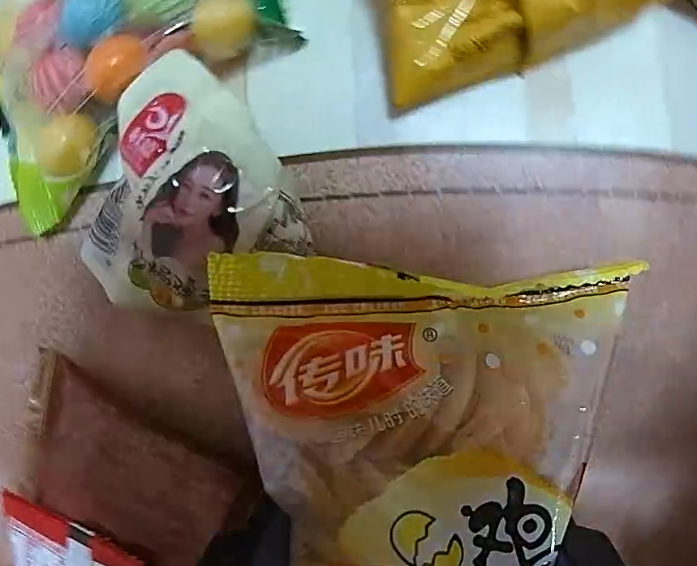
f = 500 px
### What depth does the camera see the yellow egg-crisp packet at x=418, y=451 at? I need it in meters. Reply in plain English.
Looking through the camera, the yellow egg-crisp packet at x=418, y=451 is about 0.075 m away.

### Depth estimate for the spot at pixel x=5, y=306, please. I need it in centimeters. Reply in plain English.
The spot at pixel x=5, y=306 is at a depth of 16.0 cm.

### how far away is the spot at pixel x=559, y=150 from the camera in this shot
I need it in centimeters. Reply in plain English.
The camera sees the spot at pixel x=559, y=150 at a depth of 14.4 cm.

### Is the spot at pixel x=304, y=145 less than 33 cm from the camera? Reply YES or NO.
YES

